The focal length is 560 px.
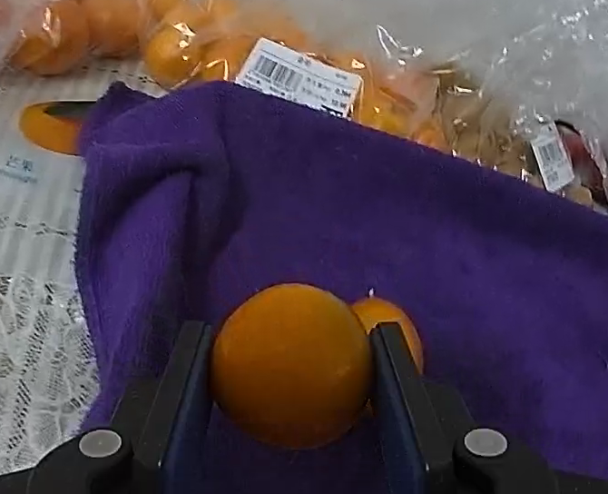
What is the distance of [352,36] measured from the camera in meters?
0.288

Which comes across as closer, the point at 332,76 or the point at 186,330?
the point at 186,330

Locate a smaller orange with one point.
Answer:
(396, 313)

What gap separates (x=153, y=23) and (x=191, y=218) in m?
0.142

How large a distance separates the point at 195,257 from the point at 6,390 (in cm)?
7.3

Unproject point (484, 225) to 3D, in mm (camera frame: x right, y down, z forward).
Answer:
(87, -9, 259)

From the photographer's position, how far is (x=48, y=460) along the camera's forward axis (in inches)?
2.85

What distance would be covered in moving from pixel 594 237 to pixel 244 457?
221 millimetres

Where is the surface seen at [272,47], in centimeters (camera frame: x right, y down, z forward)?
(-1.6, -10.1, 27.0)

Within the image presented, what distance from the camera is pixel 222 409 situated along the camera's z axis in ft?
0.363

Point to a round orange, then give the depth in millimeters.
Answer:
[289,364], 105 millimeters

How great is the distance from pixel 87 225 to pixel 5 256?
0.131ft

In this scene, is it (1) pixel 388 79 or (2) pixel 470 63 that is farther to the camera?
(2) pixel 470 63

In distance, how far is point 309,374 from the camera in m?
0.105

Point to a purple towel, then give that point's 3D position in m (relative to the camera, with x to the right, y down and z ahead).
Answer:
(479, 253), at (0.084, 0.004, 0.259)

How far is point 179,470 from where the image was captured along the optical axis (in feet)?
0.261

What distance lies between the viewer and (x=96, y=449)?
76mm

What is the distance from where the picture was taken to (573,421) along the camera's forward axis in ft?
0.673

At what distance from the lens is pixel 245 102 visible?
220 mm

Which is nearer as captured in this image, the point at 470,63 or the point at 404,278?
the point at 404,278
